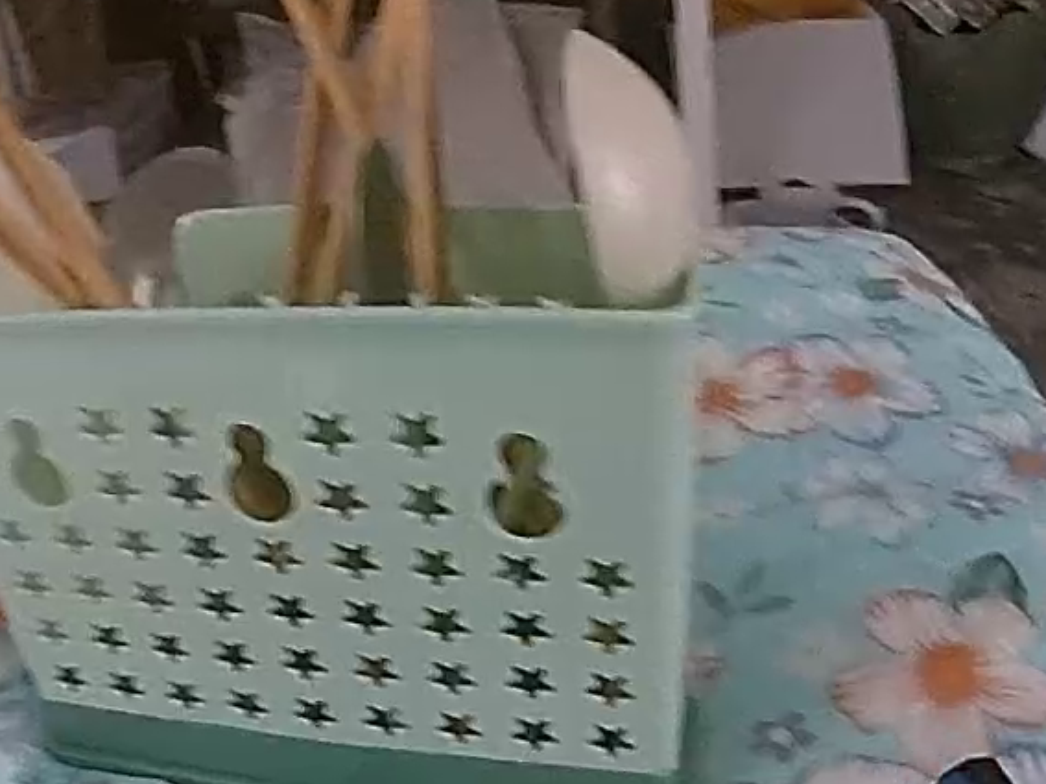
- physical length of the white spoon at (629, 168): 0.050 m
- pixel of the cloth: (934, 694)
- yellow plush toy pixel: can't see any yellow plush toy
